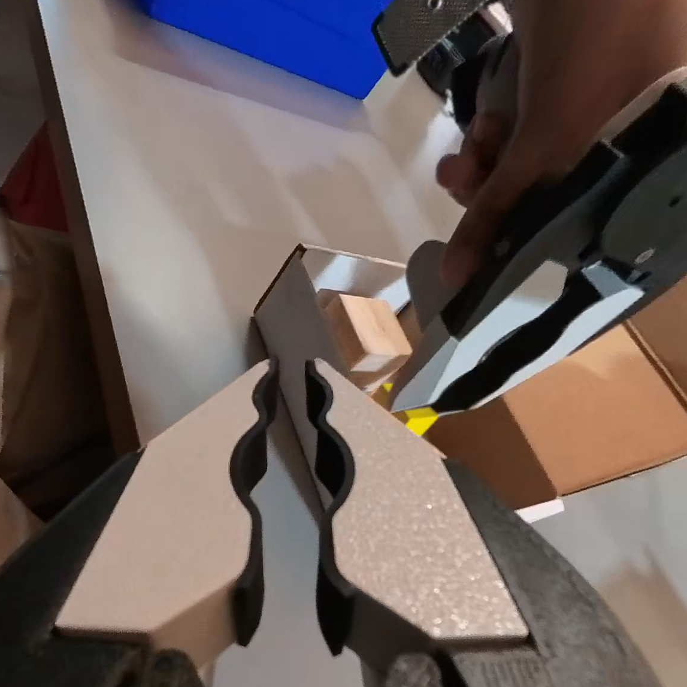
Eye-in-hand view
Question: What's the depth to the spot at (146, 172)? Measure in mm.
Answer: 300 mm

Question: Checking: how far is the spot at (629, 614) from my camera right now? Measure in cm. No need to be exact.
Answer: 31 cm

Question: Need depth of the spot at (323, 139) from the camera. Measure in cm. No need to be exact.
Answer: 48 cm

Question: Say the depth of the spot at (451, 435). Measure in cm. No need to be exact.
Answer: 29 cm

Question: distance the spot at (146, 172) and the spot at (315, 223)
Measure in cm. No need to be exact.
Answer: 13 cm

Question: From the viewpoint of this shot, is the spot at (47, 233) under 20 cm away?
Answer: no

